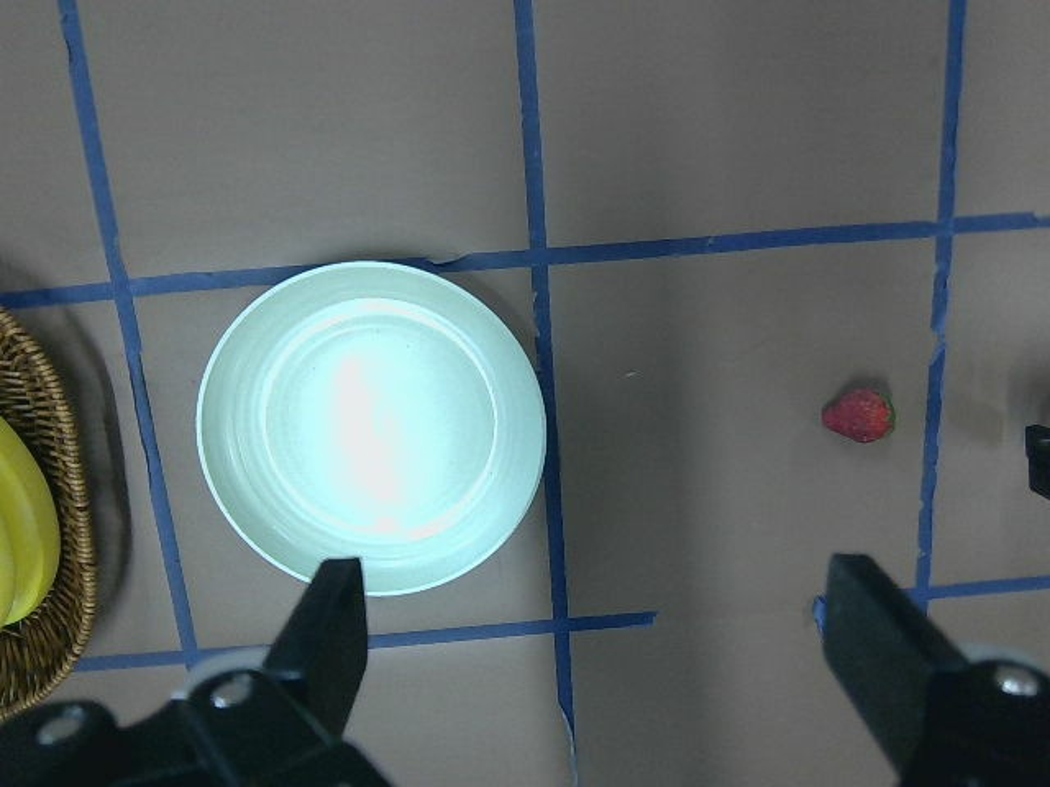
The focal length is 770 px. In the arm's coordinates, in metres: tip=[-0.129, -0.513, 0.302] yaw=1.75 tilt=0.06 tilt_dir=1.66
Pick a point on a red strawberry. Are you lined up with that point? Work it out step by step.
Red strawberry: pixel (862, 417)
Going straight down, the gripper lands at: (537, 350)
Error right in the image ≈ 0.188 m
Error up in the image ≈ -0.041 m
Image right, in the arm's axes = (cos(yaw), sin(yaw)) = (cos(1.75), sin(1.75)) = (-0.178, 0.984)
Image up, in the arm's axes = (-sin(yaw), cos(yaw)) = (-0.984, -0.178)
Move = error right × image right + error up × image up = 0.188 × (-0.178, 0.984) + (-0.041) × (-0.984, -0.178) = (0.007, 0.192) m
New position = tip + move = (-0.129, -0.513) + (0.007, 0.192) = (-0.122, -0.321) m
Length of the move = √(0.007² + 0.192²) = 0.192 m
Lined up (within 0.02 m)? 0.192 ≥ 0.02, so no
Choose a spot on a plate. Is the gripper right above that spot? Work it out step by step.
Plate: pixel (373, 427)
Going straight down, the gripper lands at: (537, 350)
Error right in the image ≈ -0.098 m
Error up in the image ≈ -0.043 m
Image right, in the arm's axes = (cos(yaw), sin(yaw)) = (cos(1.75), sin(1.75)) = (-0.178, 0.984)
Image up, in the arm's axes = (-sin(yaw), cos(yaw)) = (-0.984, -0.178)
Move = error right × image right + error up × image up = -0.098 × (-0.178, 0.984) + (-0.043) × (-0.984, -0.178) = (0.060, -0.089) m
New position = tip + move = (-0.129, -0.513) + (0.060, -0.089) = (-0.069, -0.602) m
Length of the move = √(0.060² + (-0.089)²) = 0.107 m
Lined up (within 0.02 m)? 0.107 ≥ 0.02, so no
